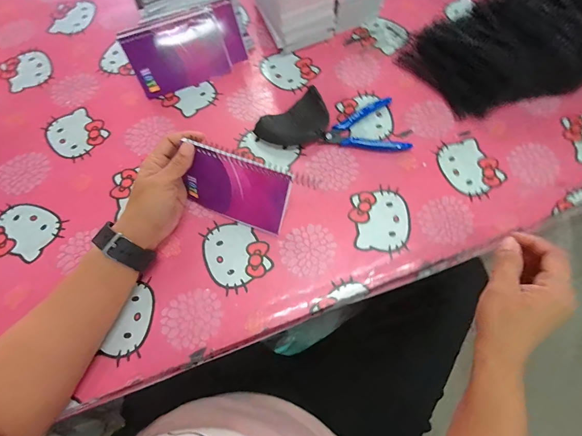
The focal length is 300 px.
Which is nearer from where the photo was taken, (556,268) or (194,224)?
(556,268)

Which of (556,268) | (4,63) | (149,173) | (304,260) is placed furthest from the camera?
(4,63)

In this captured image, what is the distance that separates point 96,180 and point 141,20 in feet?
0.728

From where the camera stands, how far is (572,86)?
16.37 inches

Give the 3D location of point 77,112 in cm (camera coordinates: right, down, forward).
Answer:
(-30.9, -15.3, 44.7)

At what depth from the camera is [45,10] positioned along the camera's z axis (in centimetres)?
53.4

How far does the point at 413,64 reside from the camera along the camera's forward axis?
455mm

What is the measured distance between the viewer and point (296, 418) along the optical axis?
351 millimetres

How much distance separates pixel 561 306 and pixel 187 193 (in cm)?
38.7

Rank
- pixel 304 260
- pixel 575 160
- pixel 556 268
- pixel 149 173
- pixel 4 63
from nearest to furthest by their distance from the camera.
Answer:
pixel 556 268 < pixel 149 173 < pixel 304 260 < pixel 575 160 < pixel 4 63

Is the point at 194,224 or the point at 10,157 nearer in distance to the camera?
the point at 194,224

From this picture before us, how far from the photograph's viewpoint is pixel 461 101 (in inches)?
16.62

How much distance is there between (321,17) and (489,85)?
252 millimetres

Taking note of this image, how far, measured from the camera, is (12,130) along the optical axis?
1.429 ft

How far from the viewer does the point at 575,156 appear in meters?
0.398

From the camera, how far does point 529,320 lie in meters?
0.247

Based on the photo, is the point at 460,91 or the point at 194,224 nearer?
the point at 194,224

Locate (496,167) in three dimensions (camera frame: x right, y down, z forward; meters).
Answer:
(0.270, -0.067, 0.396)

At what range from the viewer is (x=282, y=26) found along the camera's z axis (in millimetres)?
417

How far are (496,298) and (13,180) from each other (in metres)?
0.576

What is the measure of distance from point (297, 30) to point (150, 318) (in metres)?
0.429

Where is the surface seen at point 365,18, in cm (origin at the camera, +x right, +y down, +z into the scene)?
(11.9, -31.8, 48.3)

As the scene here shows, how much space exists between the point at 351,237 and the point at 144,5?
40.6 centimetres
